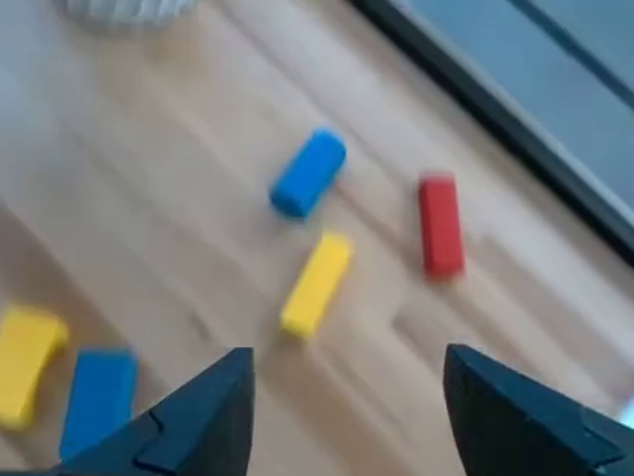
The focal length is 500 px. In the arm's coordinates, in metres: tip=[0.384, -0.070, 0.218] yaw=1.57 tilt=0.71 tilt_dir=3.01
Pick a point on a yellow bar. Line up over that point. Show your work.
Yellow bar: at (315, 284)
Going straight down, the gripper lands at: (280, 429)
Error right in the picture ≈ 0.020 m
Error up in the picture ≈ 0.092 m
Picture right, in the arm's axes = (cos(yaw), sin(yaw)) = (cos(1.57), sin(1.57)) = (0.001, 1.000)
Picture up, in the arm's axes = (-sin(yaw), cos(yaw)) = (-1.000, 0.001)
Move = error right * picture right + error up * picture up = 0.020 * (0.001, 1.000) + 0.092 * (-1.000, 0.001) = (-0.092, 0.020) m
Target = tip + move = (0.384, -0.070) + (-0.092, 0.020) = (0.292, -0.050) m
Distance to move = sqrt((-0.092)^2 + 0.020^2) = 0.094 m
Lined up to begin with (within 0.02 m)? 0.094 >= 0.02, so no
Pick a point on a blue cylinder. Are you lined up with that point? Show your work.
Blue cylinder: at (307, 171)
Going straight down, the gripper lands at: (280, 429)
Error right in the picture ≈ 0.013 m
Error up in the picture ≈ 0.173 m
Picture right, in the arm's axes = (cos(yaw), sin(yaw)) = (cos(1.57), sin(1.57)) = (0.001, 1.000)
Picture up, in the arm's axes = (-sin(yaw), cos(yaw)) = (-1.000, 0.001)
Move = error right * picture right + error up * picture up = 0.013 * (0.001, 1.000) + 0.173 * (-1.000, 0.001) = (-0.173, 0.013) m
Target = tip + move = (0.384, -0.070) + (-0.173, 0.013) = (0.211, -0.057) m
Distance to move = sqrt((-0.173)^2 + 0.013^2) = 0.173 m
Lined up (within 0.02 m)? 0.173 >= 0.02, so no
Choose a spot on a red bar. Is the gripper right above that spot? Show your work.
Red bar: at (439, 225)
Going straight down, the gripper lands at: (280, 429)
Error right in the picture ≈ 0.113 m
Error up in the picture ≈ 0.145 m
Picture right, in the arm's axes = (cos(yaw), sin(yaw)) = (cos(1.57), sin(1.57)) = (0.001, 1.000)
Picture up, in the arm's axes = (-sin(yaw), cos(yaw)) = (-1.000, 0.001)
Move = error right * picture right + error up * picture up = 0.113 * (0.001, 1.000) + 0.145 * (-1.000, 0.001) = (-0.145, 0.113) m
Target = tip + move = (0.384, -0.070) + (-0.145, 0.113) = (0.239, 0.043) m
Distance to move = sqrt((-0.145)^2 + 0.113^2) = 0.184 m
Lined up (within 0.02 m)? 0.184 >= 0.02, so no
